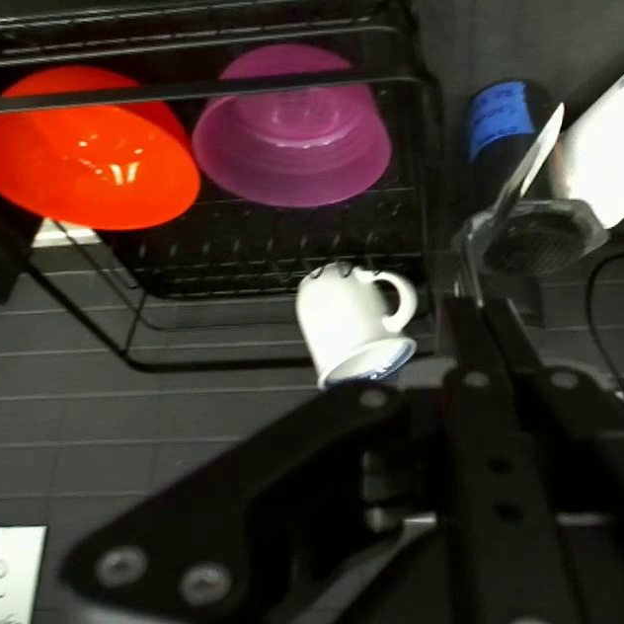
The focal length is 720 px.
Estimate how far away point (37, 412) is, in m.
0.724
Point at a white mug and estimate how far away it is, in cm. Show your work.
Location: (360, 346)
Opposite edges: (302, 330), (415, 310)
Apparent span = √((415 - 302)² + (330 - 310)²) = 115 px
Actual span ≈ 10.1 cm
Distance = focal length · actual span / apparent span = 720 · 10.1 / 115 = 63.2 cm
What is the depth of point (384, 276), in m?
0.637
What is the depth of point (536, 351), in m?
0.140
